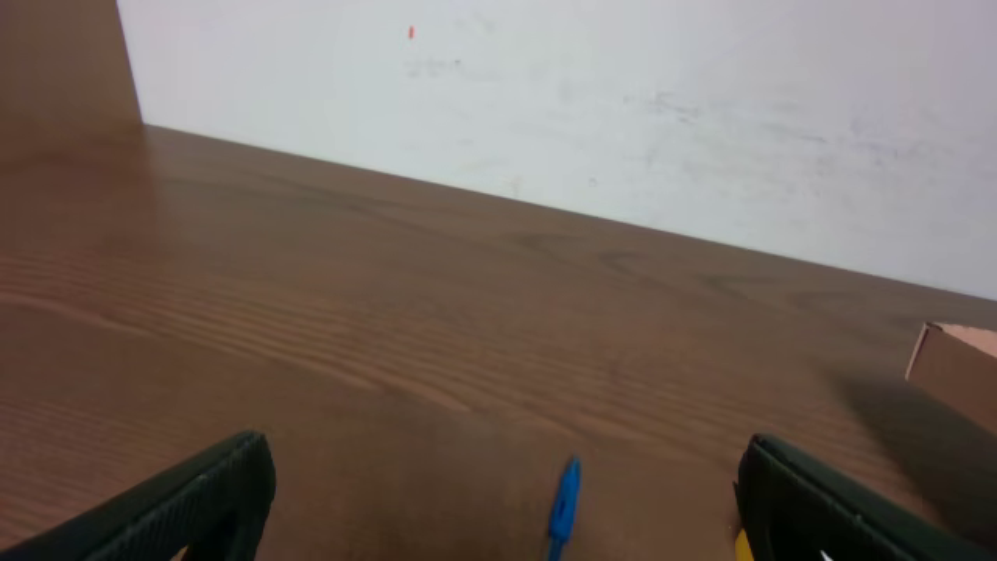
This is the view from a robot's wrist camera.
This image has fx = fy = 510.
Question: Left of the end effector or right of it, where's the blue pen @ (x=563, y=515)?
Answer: right

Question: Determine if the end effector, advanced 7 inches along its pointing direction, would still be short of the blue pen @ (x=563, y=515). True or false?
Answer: false

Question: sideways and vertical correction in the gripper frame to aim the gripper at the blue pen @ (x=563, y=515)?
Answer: right 1.3 inches, then down 6.2 inches

